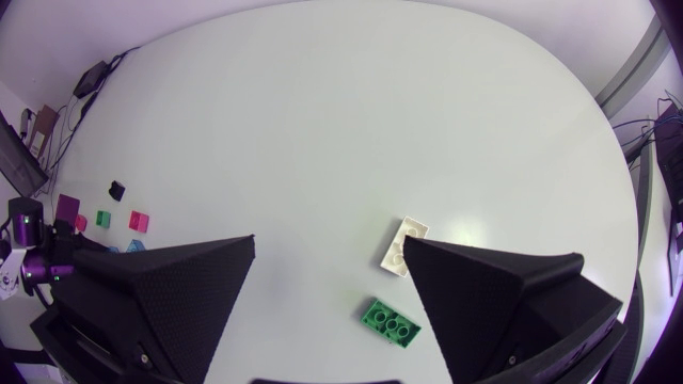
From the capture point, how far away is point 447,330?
0.069 meters

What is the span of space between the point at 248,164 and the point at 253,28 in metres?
0.355

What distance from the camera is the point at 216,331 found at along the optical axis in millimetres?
72

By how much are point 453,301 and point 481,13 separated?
0.669 meters

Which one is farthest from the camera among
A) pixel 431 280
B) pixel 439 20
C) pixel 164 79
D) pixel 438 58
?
pixel 164 79

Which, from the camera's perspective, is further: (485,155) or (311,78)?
(311,78)

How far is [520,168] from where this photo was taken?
285 millimetres

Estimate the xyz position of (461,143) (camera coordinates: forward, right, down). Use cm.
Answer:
(30.9, 18.3, -5.1)

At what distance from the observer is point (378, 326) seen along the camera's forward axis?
0.769ft

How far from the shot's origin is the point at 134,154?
381 mm

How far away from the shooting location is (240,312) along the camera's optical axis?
26.5 cm

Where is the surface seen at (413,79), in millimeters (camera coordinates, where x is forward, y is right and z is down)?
(355, 131, -162)

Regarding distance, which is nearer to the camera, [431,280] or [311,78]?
[431,280]

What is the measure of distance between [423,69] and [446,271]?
0.375 meters

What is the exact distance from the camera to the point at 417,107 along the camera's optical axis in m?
0.335

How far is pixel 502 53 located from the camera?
1.195ft

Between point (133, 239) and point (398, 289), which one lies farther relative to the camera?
point (133, 239)

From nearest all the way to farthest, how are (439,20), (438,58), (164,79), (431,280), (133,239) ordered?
1. (431,280)
2. (133,239)
3. (438,58)
4. (439,20)
5. (164,79)

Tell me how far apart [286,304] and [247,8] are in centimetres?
67.9

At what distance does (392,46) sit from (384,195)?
281mm

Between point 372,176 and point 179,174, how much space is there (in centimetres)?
30.6

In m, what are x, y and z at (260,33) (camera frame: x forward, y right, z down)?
(0.447, -0.157, -0.320)

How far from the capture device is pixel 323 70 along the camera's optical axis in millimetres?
379
